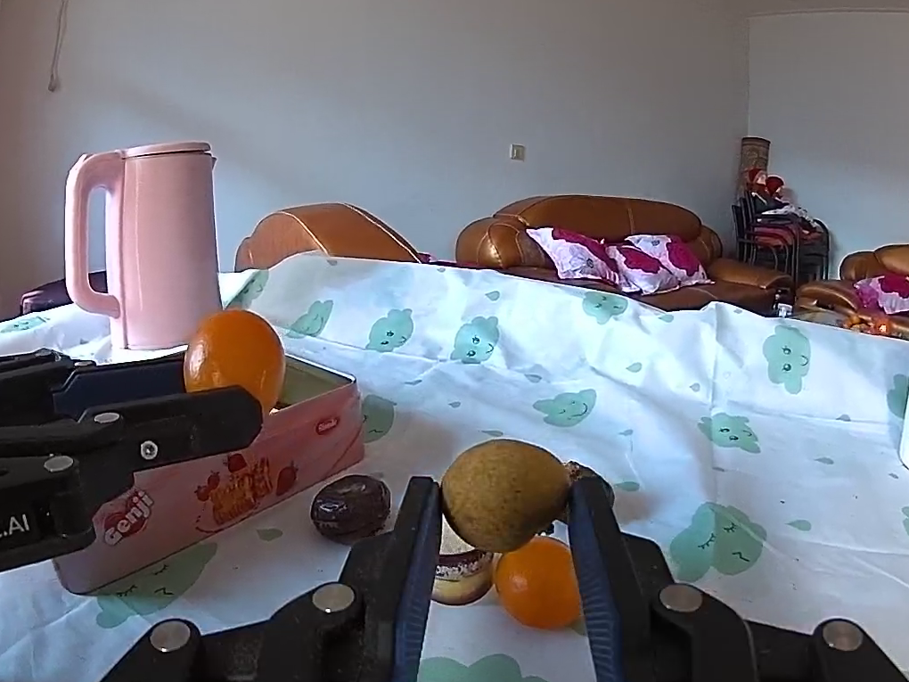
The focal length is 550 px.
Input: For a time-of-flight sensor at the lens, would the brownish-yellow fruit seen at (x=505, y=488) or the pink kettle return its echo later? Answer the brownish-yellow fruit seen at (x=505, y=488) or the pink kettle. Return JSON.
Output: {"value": "the pink kettle"}
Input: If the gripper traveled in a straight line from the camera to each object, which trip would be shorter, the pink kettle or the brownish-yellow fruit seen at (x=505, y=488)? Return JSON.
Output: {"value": "the brownish-yellow fruit"}
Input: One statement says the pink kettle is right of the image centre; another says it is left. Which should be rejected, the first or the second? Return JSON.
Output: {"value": "the first"}
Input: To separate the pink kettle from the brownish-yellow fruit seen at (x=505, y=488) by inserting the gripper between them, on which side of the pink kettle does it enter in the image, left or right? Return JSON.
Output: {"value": "right"}
